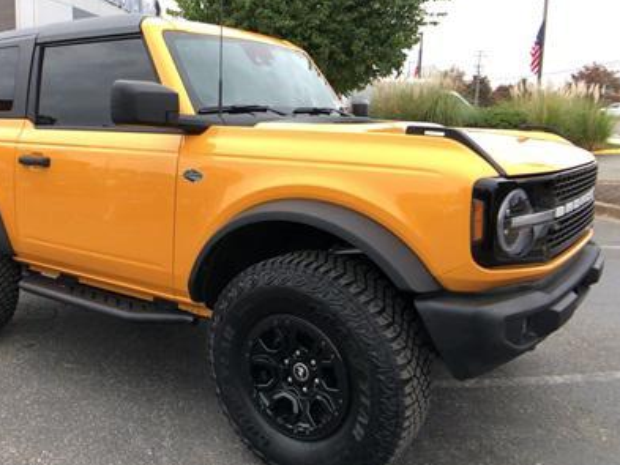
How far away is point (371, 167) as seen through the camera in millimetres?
2485

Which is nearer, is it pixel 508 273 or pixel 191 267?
pixel 508 273

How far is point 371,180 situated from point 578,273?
111 centimetres

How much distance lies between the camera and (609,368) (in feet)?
13.1

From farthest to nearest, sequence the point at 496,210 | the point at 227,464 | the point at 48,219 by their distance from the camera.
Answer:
the point at 48,219, the point at 227,464, the point at 496,210

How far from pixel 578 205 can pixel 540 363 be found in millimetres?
1341

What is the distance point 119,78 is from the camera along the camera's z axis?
322cm

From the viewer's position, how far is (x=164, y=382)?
3484mm

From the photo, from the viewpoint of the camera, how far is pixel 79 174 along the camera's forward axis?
10.6 feet

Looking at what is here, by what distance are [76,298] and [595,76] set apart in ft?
273

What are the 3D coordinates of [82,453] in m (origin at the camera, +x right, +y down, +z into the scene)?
(-0.99, 0.96, 2.74)

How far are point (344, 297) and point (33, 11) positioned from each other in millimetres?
20396

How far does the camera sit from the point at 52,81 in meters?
3.54

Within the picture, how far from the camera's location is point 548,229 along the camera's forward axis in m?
2.63

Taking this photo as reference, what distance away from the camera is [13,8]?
19.6 meters

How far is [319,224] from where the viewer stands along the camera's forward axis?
2494mm

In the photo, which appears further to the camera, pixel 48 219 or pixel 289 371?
pixel 48 219

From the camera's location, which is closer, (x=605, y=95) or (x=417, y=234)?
(x=417, y=234)

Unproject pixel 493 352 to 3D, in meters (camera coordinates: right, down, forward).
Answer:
(0.63, 0.42, 2.34)

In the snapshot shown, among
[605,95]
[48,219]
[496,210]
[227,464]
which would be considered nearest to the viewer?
[496,210]

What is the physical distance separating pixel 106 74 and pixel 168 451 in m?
1.92

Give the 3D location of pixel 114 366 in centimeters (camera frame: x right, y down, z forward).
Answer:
(-113, 78, 365)

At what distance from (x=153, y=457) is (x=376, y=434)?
993 mm
